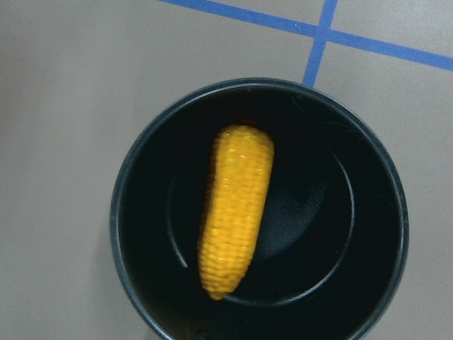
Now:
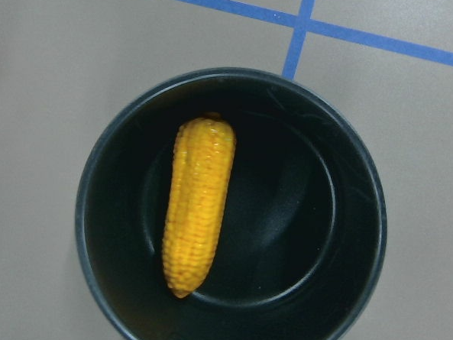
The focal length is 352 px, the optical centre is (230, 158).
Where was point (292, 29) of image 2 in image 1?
[312, 39]
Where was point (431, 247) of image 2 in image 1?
[449, 251]
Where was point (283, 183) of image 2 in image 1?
[303, 188]
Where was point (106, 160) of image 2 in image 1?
[139, 165]
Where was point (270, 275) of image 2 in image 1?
[290, 276]
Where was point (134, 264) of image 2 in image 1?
[160, 264]
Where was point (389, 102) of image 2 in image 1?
[407, 110]
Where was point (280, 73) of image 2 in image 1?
[301, 81]
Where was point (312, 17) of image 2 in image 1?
[331, 28]
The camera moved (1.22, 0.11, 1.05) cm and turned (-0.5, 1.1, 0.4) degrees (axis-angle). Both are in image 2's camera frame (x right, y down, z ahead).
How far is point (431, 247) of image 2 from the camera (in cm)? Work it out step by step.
Match in image 1: (449, 251)
Lens distortion: small
With the camera's turn undone = (449, 251) rotated by (0.5, -1.1, -0.4) degrees = (440, 245)
Disparity in x = 440 - 431 = 9 px, too small to triangulate
Estimated depth ≈ 26.6 cm
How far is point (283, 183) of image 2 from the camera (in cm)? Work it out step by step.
Match in image 1: (303, 188)
Lens distortion: small
With the camera's turn undone = (303, 188) rotated by (0.5, -1.1, -0.4) degrees = (296, 184)
Disparity in x = 296 - 283 = 13 px
Pixels from centre = 296 - 230 = 66 px
Depth = (focal length · move right - pixels from centre · move ahead) / disparity = (352 · 1.22 - 66 · 1.05) / 13 = (429.44 - 69.3) / 13 = 360.14 / 13 = 27.7 cm
